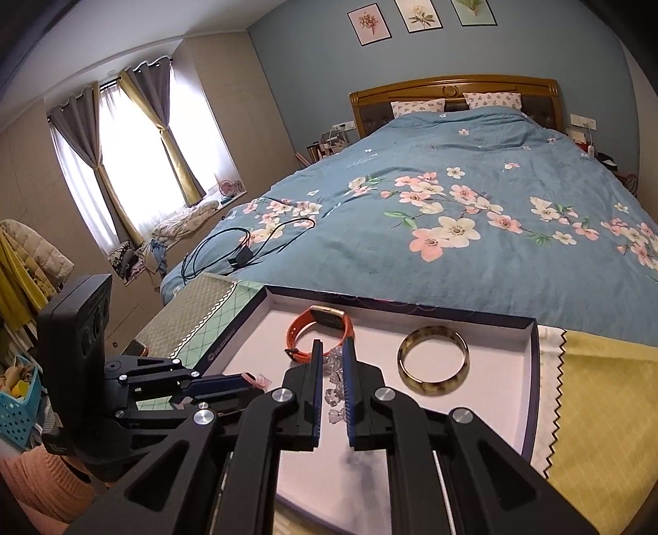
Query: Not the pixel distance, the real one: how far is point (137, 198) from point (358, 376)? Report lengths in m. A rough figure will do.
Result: Approx. 2.59 m.
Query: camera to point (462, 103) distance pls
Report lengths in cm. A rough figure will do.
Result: Approx. 129 cm.
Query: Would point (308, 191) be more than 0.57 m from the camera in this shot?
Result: Yes.
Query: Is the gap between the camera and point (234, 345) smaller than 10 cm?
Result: No.
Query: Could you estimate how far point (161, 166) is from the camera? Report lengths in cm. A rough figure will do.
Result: Approx. 185 cm.
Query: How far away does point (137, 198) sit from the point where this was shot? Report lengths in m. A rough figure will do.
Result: Approx. 1.74 m.
